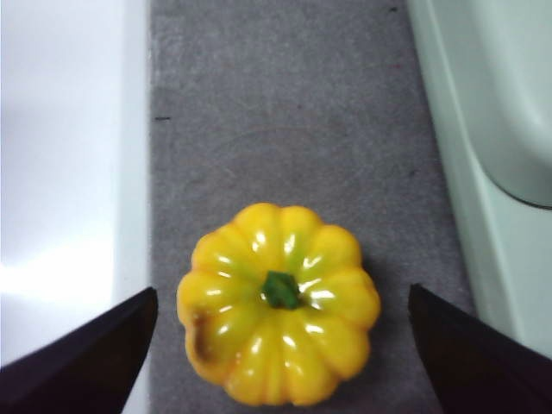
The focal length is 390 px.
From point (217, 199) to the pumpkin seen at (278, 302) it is 3.7 in.
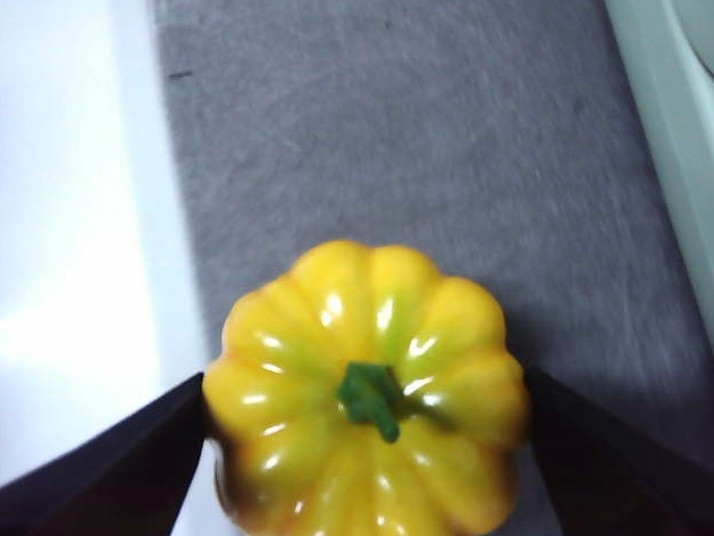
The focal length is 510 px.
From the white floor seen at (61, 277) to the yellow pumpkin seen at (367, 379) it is 5.5 in.
